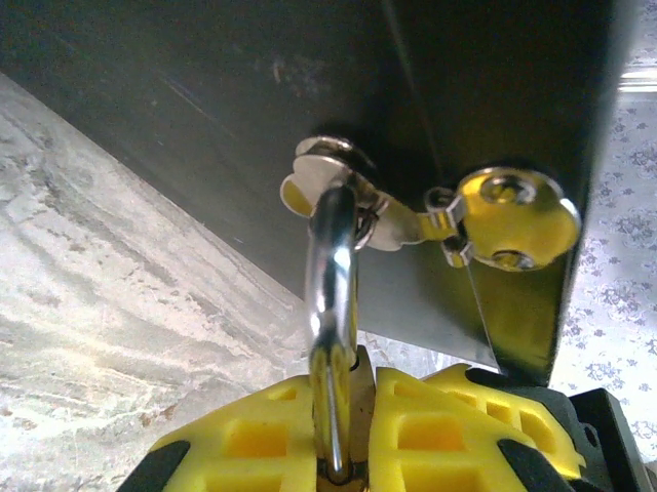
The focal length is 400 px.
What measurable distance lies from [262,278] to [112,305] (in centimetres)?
5.4

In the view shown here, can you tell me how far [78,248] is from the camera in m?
0.088

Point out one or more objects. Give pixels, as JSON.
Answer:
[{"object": "shackle", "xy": [335, 277]}]

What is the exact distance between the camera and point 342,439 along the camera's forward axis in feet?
0.213

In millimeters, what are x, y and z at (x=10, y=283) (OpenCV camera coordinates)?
(-64, 7, 79)

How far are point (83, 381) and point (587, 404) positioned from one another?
0.516ft

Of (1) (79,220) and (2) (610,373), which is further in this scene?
(2) (610,373)

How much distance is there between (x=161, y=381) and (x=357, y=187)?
0.289ft

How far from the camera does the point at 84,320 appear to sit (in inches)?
3.64

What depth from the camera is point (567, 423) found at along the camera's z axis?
123mm

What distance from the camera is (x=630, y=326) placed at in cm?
58.5

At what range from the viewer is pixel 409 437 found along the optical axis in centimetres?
6.8

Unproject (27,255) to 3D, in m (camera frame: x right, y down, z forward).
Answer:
(-0.062, 0.002, 0.080)

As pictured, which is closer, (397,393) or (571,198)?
(571,198)

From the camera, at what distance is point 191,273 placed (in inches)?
4.56

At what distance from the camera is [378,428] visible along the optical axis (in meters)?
0.066

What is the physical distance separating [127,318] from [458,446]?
82 millimetres

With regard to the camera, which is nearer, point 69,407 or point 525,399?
point 69,407
